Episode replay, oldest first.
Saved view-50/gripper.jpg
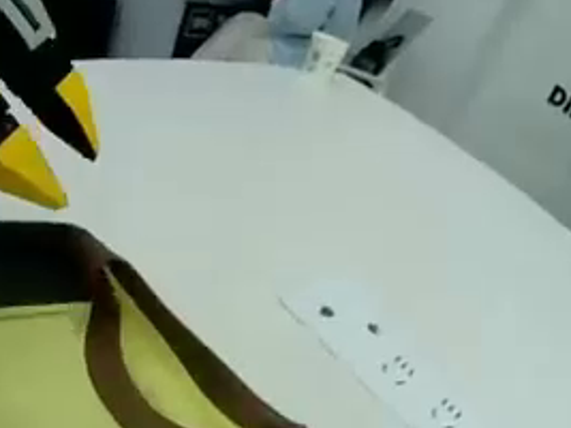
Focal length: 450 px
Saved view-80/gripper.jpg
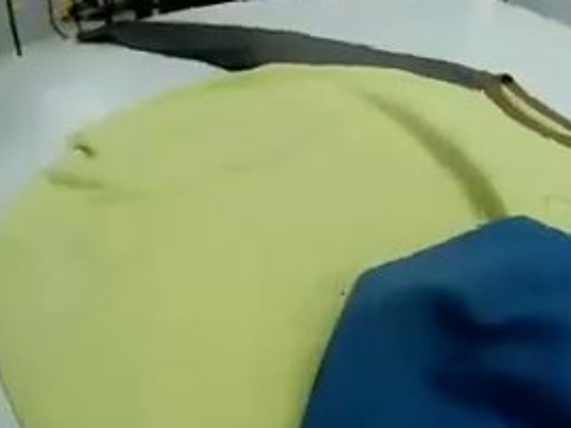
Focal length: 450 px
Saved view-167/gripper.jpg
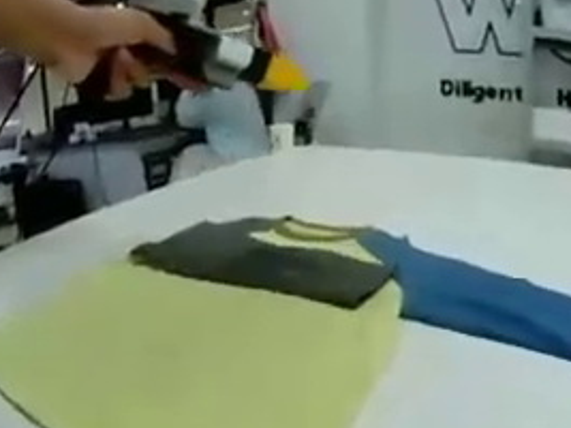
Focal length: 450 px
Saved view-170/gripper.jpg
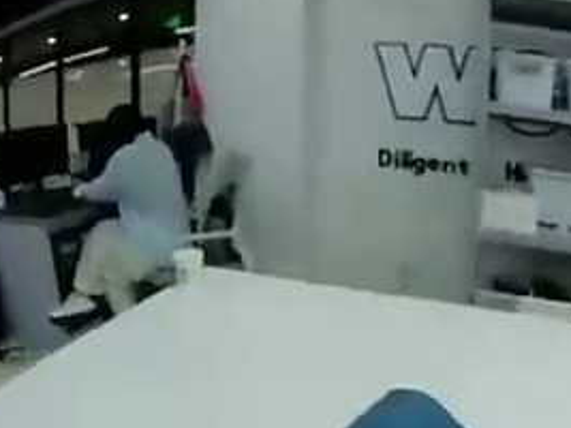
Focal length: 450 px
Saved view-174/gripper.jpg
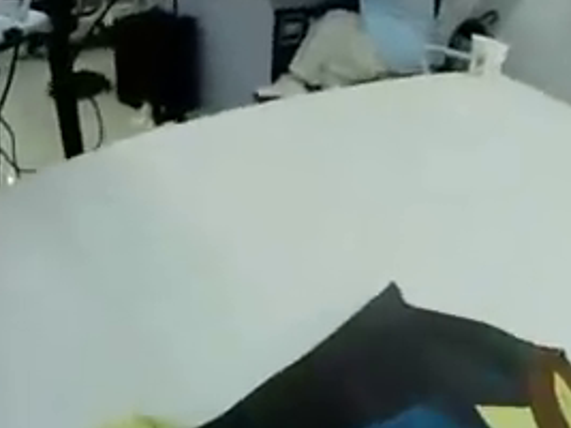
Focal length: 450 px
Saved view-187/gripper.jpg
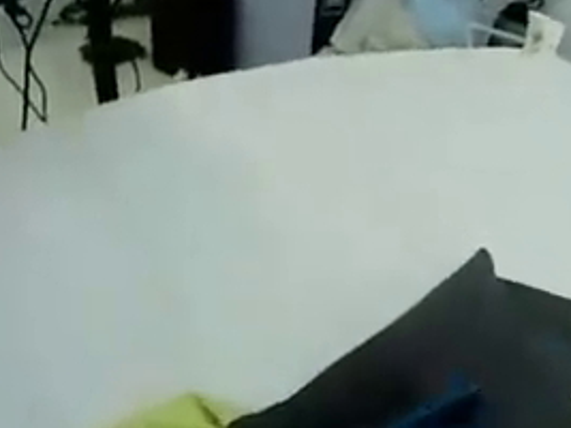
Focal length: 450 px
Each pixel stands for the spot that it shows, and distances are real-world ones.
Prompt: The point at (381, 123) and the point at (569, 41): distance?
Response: about 212.2 cm

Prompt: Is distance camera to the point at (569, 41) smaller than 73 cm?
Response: nope

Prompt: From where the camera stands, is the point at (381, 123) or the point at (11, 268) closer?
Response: the point at (11, 268)

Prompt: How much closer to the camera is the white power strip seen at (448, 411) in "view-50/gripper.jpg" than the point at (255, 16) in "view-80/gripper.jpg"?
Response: 29.3 cm

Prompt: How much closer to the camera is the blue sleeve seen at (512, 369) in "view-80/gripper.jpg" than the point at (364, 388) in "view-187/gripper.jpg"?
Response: 3.1 cm

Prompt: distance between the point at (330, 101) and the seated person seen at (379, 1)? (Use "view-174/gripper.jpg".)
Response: about 147.4 cm

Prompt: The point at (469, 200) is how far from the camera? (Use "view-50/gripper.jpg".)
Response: about 57.3 cm

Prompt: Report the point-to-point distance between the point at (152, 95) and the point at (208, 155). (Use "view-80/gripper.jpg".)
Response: about 11.5 cm

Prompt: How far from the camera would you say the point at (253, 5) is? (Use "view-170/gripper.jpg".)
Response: about 243.8 cm

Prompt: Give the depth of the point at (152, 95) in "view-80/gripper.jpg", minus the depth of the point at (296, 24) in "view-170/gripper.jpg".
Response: -203.7 cm

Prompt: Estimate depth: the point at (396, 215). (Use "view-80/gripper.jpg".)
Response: about 21.2 cm

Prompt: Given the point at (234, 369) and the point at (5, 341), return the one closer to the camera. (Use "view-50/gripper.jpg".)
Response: the point at (5, 341)

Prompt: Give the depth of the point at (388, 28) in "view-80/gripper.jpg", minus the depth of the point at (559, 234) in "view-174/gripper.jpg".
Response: 15.5 cm

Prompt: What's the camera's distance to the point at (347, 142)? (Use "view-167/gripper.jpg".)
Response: about 281.3 cm

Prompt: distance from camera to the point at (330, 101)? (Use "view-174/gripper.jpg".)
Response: about 56.0 cm

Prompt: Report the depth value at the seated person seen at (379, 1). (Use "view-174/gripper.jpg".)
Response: about 176.5 cm

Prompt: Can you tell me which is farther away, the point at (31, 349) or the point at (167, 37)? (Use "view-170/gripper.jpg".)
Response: the point at (167, 37)

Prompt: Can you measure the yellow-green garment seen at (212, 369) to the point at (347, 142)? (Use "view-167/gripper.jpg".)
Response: about 259.5 cm

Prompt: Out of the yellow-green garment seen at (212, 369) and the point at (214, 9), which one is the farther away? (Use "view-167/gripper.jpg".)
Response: the point at (214, 9)

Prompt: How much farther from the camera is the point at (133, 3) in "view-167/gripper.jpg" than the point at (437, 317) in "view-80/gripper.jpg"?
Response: 21.4 cm

